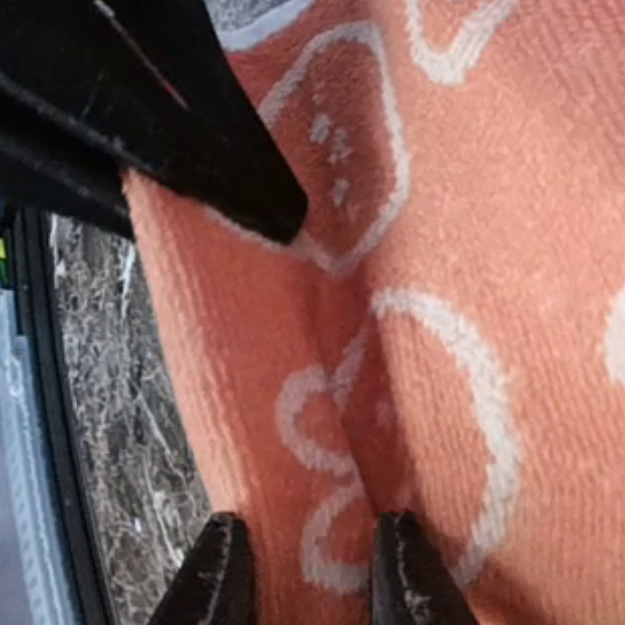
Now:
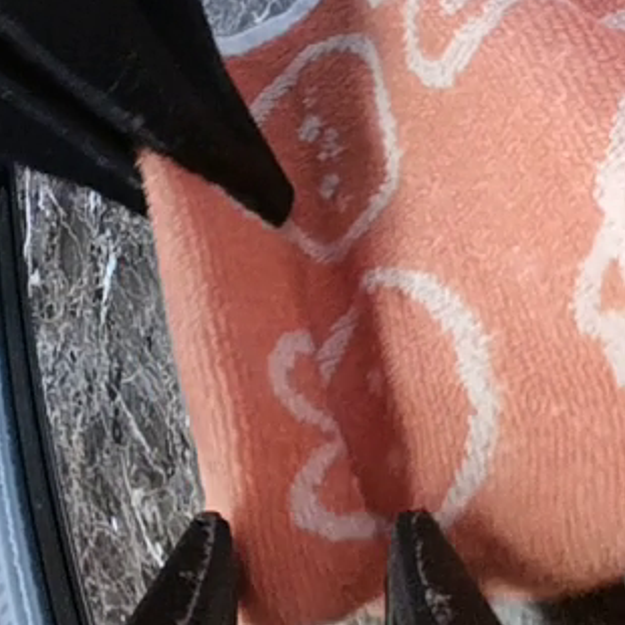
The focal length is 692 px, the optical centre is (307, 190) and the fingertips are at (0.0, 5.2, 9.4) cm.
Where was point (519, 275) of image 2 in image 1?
[540, 306]
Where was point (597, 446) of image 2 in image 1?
out of view
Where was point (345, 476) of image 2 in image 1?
[356, 519]
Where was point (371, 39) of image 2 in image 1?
[377, 27]
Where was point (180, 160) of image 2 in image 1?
[167, 184]
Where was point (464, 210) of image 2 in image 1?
[480, 227]
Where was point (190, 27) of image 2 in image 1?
[185, 21]
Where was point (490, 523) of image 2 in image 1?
[509, 586]
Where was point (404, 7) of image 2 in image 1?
out of view
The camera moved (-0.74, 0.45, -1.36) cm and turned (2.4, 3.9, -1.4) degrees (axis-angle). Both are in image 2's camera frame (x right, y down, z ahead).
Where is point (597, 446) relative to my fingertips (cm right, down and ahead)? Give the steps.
In image 1: out of view, so can't triangulate
Depth by eye ≈ 7.7 cm
Right of the camera ≈ 3.6 cm
Down from the camera ≈ 3.2 cm
From the fingertips = (right, down, depth) − fingertips = (3.6, 3.2, 7.7) − (0.0, 5.2, 9.4) = (3.6, -2.0, -1.7) cm
Between the fingers? no
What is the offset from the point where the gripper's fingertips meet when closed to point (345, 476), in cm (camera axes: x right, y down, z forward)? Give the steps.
In image 1: (356, 519)
Lens distortion: large, but it has little effect on this depth
Without the rotation = (356, 519) rotated by (-2.4, -3.9, 1.4) degrees = (301, 555)
Parallax in y = 555 − 476 = 79 px
Pixels from centre = 555 − 190 = 365 px
Depth = (focal length × move down − pixels from centre × move ahead) / parallax = (692 × 0.45 − 365 × (-1.36)) / 79 = (311.4 − (-496.4)) / 79 = 807.8 / 79 = 10.2 cm
Right of the camera ≈ 0.6 cm
Down from the camera ≈ 4.5 cm
From the fingertips = (right, down, depth) − fingertips = (0.6, 4.5, 10.2) − (0.0, 5.2, 9.4) = (0.6, -0.7, 0.8) cm
Between the fingers? maybe
